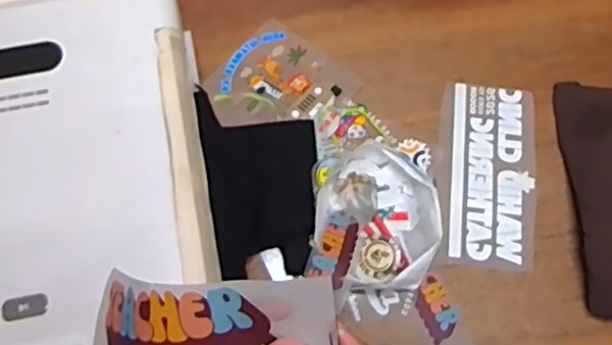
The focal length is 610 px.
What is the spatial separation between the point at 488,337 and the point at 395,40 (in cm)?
46.7

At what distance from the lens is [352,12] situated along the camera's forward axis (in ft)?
3.289

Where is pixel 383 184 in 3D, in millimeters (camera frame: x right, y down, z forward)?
(110, 17, 872)

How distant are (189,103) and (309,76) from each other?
0.254 m

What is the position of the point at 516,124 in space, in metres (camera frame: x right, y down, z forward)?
(0.317, -0.073, 0.920)

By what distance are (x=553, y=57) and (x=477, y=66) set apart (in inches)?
4.80

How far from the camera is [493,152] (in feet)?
2.976

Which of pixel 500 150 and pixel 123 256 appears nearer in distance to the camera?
pixel 123 256

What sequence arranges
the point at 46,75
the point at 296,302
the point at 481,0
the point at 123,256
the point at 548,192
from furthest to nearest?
the point at 481,0, the point at 548,192, the point at 46,75, the point at 123,256, the point at 296,302

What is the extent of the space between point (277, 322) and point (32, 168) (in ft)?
1.555

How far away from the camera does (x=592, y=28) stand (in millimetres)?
973

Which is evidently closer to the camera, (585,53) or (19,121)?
(19,121)

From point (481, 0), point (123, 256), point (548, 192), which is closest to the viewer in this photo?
point (123, 256)

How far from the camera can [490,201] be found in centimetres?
87.7

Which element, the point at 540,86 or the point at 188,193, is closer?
the point at 188,193

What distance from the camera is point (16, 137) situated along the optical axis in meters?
0.728

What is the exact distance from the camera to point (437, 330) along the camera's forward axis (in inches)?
32.16

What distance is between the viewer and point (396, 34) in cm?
97.7

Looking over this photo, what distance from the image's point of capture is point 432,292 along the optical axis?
0.832 meters

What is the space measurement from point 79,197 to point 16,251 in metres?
0.089

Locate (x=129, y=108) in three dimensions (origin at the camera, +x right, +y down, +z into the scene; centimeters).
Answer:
(-21.2, -7.6, 73.2)

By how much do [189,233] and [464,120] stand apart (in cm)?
46.3

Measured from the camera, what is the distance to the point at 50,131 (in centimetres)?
73.0
